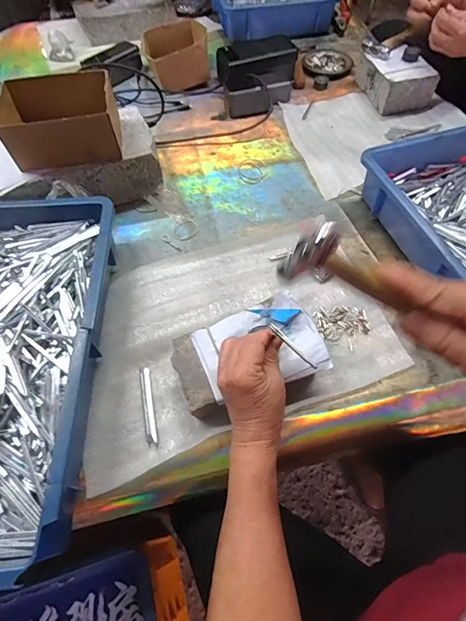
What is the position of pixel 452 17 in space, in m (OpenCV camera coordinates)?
(0.363, -0.485, 0.576)

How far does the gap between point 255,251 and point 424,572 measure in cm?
40.6

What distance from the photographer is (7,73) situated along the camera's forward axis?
2.578ft

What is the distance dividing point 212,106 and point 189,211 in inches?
11.50

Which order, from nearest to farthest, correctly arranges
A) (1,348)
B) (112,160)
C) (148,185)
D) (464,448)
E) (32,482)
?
(32,482)
(1,348)
(464,448)
(112,160)
(148,185)

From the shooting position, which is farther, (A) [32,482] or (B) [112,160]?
(B) [112,160]

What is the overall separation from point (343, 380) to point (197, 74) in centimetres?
67.4

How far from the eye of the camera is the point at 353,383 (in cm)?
41.7

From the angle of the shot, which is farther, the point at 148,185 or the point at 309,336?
the point at 148,185

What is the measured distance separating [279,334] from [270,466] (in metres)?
0.120

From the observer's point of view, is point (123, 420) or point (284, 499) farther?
point (284, 499)

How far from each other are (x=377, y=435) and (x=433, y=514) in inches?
4.40

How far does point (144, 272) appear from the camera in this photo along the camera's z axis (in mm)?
482

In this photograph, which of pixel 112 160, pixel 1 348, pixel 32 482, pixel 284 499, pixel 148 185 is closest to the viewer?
pixel 32 482

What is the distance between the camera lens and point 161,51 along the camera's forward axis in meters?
0.761

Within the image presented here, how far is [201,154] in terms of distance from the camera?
25.03 inches

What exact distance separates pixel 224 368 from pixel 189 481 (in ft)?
0.500

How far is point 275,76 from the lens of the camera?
2.240 feet

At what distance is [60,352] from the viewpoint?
41.6 centimetres

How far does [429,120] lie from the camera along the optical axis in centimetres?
66.4

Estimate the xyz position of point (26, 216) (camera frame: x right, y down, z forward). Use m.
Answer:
(-0.291, -0.133, 0.491)

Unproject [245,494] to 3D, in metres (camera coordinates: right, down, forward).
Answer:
(0.011, 0.156, 0.296)

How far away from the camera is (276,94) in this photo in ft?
2.222
